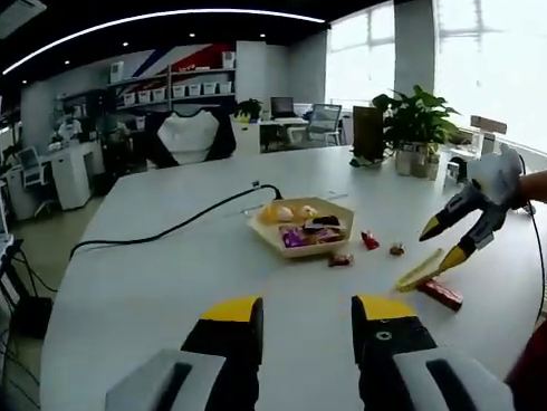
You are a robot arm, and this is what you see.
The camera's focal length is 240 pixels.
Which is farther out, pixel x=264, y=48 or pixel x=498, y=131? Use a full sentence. Checking pixel x=264, y=48 against pixel x=498, y=131, the farther from the camera turns out to be pixel x=264, y=48.
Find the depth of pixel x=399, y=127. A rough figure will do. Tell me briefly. From the lens, pixel x=399, y=127 is about 80 cm away.
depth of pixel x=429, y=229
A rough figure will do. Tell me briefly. The range from the camera to pixel x=429, y=229 is 32 cm.
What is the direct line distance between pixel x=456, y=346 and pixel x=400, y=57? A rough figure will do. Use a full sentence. Measured in 3D, the distance from pixel x=456, y=346 to pixel x=400, y=57 is 314 cm.
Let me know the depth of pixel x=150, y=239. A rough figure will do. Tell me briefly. The distance between the lens and pixel x=150, y=239 is 45 cm.
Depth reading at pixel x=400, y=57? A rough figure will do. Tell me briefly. Judging by eye, pixel x=400, y=57 is 219 cm from the camera.
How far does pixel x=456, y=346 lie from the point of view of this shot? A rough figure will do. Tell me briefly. The camera's distance to pixel x=456, y=346 comes out to 18 cm.
